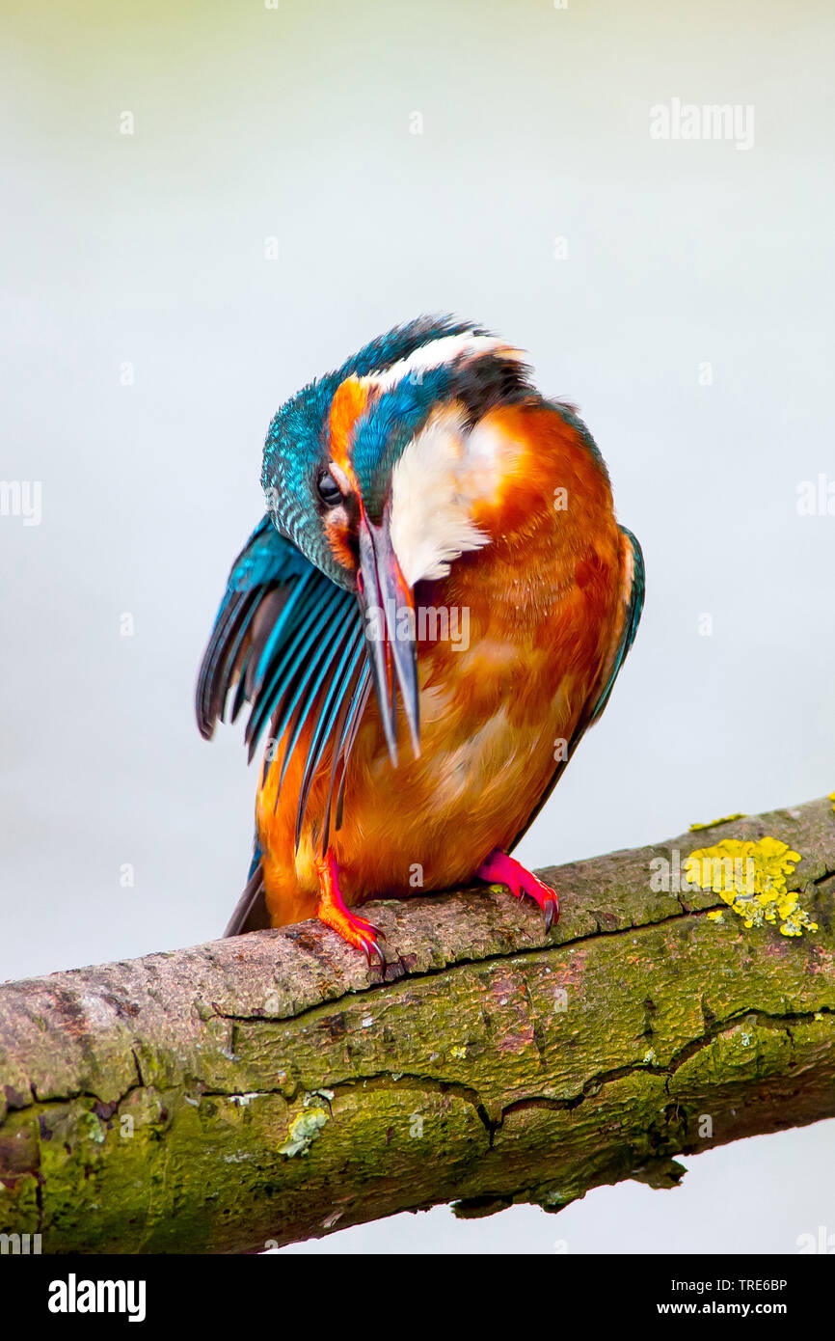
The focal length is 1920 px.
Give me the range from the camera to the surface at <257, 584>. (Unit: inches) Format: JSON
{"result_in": 12.0}

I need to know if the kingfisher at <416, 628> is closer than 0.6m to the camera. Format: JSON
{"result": true}

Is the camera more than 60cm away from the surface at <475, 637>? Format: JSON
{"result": false}

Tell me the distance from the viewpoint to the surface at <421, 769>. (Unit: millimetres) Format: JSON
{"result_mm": 303}

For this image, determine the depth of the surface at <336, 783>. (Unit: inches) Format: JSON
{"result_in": 11.7}

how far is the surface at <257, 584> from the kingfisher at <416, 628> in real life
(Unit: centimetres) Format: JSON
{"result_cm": 3.0}

